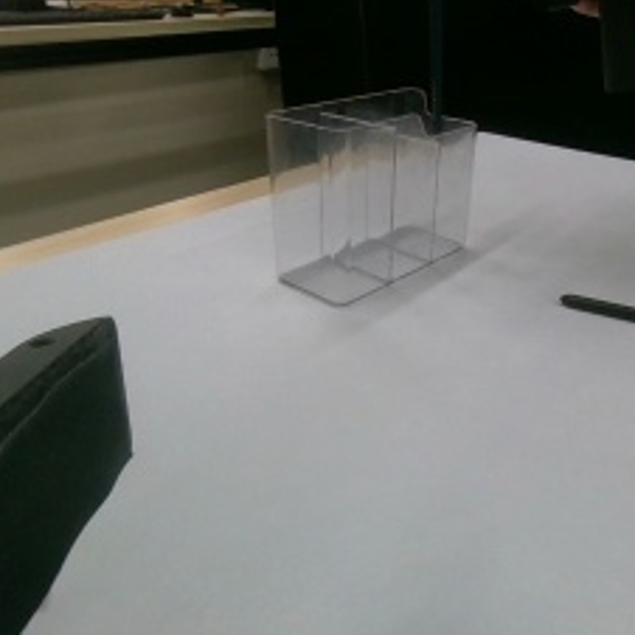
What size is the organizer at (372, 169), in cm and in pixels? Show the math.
Real size ≈ 12.7 cm
Edges: (368, 95), (380, 289)
Size in the image = √((380 − 368)² + (289 − 95)²) = 194 px
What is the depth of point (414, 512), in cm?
21.5
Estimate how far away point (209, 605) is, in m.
0.182
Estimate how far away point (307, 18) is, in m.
1.381
